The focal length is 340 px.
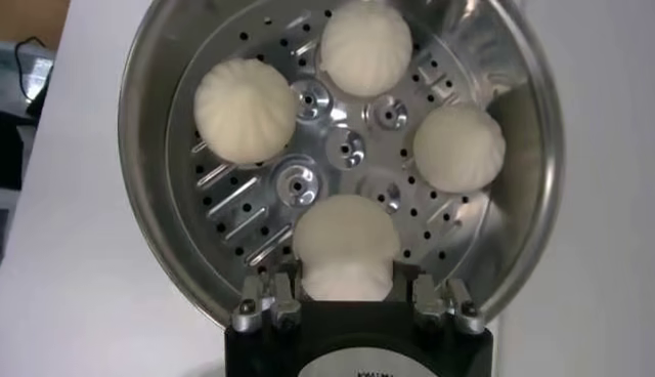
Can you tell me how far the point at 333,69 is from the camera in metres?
0.280

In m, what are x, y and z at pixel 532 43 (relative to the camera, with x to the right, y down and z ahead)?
(0.146, -0.106, 0.241)

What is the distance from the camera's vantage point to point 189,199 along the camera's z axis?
0.826ft

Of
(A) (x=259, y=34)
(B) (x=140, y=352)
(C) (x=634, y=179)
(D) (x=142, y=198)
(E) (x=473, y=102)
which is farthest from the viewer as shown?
(C) (x=634, y=179)

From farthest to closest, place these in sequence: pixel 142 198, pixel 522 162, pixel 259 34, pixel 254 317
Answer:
pixel 259 34, pixel 522 162, pixel 142 198, pixel 254 317

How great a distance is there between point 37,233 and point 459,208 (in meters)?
0.441

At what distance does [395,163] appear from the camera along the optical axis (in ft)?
0.981

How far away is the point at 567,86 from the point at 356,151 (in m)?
0.432

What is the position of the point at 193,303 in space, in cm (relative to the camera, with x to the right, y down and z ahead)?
(-7.7, 6.4, 18.7)

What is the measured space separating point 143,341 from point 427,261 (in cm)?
32.1

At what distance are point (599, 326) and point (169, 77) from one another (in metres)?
0.631

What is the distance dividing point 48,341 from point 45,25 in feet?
3.718

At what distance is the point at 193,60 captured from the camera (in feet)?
0.857

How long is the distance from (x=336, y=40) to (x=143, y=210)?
0.622ft

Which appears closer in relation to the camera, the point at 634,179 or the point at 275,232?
the point at 275,232

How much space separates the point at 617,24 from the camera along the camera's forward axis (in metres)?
0.553

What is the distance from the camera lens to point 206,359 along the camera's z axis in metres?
0.380

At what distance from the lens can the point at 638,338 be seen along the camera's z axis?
1.632ft

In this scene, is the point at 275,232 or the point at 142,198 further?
the point at 275,232

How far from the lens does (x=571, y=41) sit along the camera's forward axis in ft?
1.737

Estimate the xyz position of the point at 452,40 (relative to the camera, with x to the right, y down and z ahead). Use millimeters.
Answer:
(111, -136, 304)

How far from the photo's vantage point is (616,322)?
0.494m

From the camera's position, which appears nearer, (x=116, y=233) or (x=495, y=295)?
(x=495, y=295)
